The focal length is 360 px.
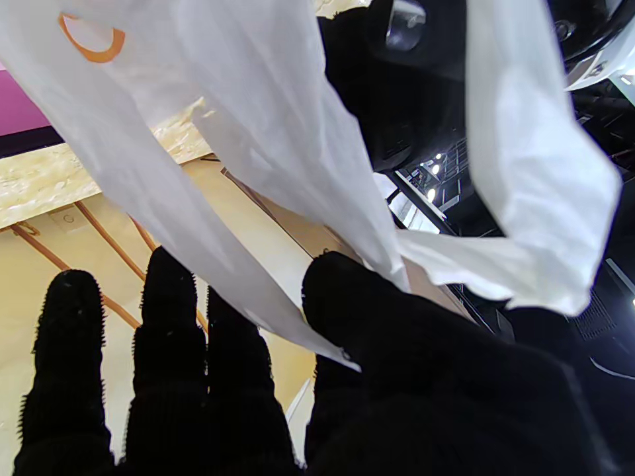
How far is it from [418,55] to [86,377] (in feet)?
0.47

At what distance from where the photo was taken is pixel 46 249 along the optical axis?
0.44 meters

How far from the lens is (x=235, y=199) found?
70.8cm

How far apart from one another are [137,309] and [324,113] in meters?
0.48

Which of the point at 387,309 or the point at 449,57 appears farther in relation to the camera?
the point at 449,57

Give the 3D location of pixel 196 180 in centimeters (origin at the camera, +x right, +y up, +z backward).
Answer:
(-23.6, 11.3, -67.6)

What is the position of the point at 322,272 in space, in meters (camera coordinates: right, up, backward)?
(0.001, -0.008, -0.085)

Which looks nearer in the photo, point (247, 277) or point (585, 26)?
point (247, 277)

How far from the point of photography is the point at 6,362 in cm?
33.6

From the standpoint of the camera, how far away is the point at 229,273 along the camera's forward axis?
0.294 ft

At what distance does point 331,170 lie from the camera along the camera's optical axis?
0.09m

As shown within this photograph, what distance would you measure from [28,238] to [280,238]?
42.1 centimetres

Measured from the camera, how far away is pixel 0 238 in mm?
402

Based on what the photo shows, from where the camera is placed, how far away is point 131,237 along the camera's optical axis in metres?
0.54

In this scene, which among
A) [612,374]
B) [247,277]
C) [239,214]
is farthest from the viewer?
[612,374]

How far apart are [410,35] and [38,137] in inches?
9.71

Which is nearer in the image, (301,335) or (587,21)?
(301,335)

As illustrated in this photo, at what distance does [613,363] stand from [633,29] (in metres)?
2.80

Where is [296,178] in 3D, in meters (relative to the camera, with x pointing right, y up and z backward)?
(-0.006, 0.015, -0.089)

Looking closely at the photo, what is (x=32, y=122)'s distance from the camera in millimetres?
228

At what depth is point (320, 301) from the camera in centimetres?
8.1

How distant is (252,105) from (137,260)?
1.677ft

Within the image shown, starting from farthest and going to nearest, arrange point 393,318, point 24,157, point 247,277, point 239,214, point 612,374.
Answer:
point 612,374
point 239,214
point 24,157
point 247,277
point 393,318
